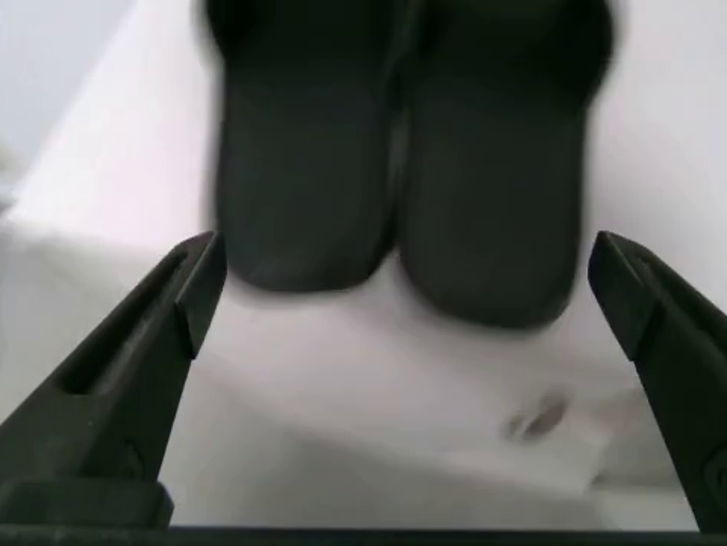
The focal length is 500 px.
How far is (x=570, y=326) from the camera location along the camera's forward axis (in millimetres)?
185

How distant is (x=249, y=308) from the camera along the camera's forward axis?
193 mm

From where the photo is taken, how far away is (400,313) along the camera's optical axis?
0.188m

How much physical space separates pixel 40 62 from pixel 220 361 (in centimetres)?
19.0

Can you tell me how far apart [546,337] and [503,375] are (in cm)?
2.3

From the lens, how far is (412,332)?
0.607 ft

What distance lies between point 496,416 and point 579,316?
52 millimetres

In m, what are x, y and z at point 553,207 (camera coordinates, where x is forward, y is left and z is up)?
(0.198, -0.077, 0.027)

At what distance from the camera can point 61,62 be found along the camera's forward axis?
25.1 cm

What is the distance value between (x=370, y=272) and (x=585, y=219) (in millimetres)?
94

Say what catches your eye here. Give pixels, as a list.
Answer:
- black slippers (403, 167)

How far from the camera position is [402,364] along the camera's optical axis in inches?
7.09

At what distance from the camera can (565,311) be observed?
0.187 m

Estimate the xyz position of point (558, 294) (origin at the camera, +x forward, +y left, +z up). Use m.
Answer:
(0.188, -0.075, -0.008)

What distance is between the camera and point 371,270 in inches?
7.75
